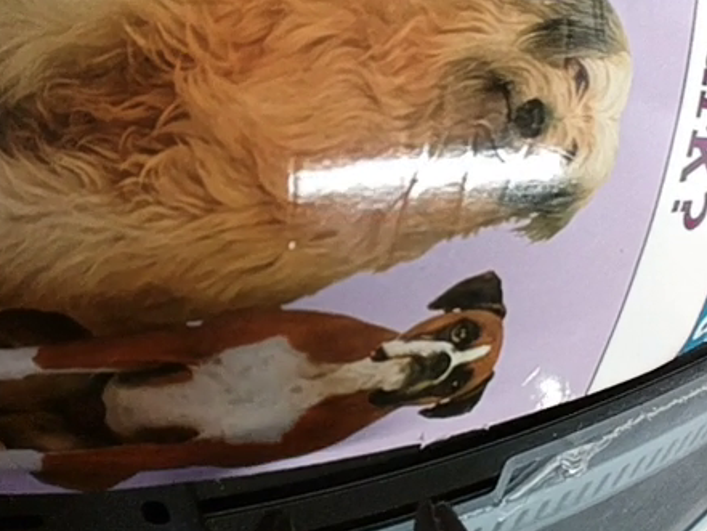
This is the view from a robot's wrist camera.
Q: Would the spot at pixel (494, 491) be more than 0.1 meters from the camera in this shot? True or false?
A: true
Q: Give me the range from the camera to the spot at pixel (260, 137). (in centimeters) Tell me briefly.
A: The depth of the spot at pixel (260, 137) is 7.4 centimeters.
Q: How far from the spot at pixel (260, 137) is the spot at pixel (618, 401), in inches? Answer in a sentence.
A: The segment joining the spot at pixel (618, 401) and the spot at pixel (260, 137) has a length of 6.3 inches.
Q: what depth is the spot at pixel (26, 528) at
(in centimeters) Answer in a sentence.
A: The spot at pixel (26, 528) appears at a camera distance of 10.9 centimeters.
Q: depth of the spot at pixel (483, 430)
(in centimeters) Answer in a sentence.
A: In this image, the depth of the spot at pixel (483, 430) is roughly 15.2 centimeters.
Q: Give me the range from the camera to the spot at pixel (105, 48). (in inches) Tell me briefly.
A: The spot at pixel (105, 48) sits 2.4 inches from the camera.
